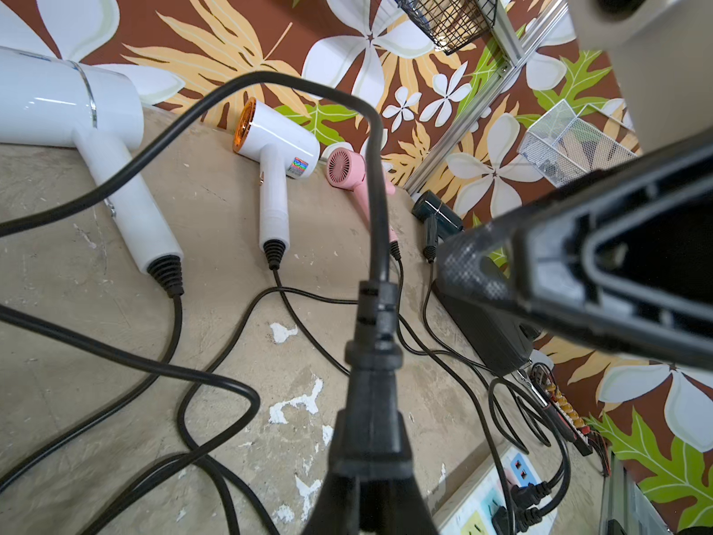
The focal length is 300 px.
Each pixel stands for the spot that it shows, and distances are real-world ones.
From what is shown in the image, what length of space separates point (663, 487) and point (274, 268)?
81.0 cm

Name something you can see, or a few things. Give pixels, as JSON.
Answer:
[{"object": "black plug", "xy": [373, 393]}]

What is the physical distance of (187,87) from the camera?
442mm

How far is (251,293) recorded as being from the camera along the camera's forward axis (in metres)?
0.31

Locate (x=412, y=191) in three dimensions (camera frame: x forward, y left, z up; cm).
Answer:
(88.4, -16.9, 21.3)

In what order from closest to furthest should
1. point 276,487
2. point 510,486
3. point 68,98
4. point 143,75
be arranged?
1. point 276,487
2. point 68,98
3. point 510,486
4. point 143,75

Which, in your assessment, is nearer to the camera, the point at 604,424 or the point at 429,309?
the point at 429,309

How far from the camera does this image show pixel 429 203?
711mm

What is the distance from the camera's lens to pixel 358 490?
0.218 ft

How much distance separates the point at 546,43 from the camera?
0.66 meters

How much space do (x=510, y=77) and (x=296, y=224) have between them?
25.73 inches

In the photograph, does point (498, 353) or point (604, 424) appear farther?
point (604, 424)

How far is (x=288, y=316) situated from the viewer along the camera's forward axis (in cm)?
32.0

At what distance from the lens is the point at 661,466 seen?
54.6 centimetres

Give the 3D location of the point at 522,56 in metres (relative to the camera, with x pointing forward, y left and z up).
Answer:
(0.673, -0.390, 0.461)

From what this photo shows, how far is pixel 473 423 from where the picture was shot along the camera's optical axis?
0.39m

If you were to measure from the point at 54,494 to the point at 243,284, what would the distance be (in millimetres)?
180

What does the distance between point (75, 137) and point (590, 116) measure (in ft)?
2.72
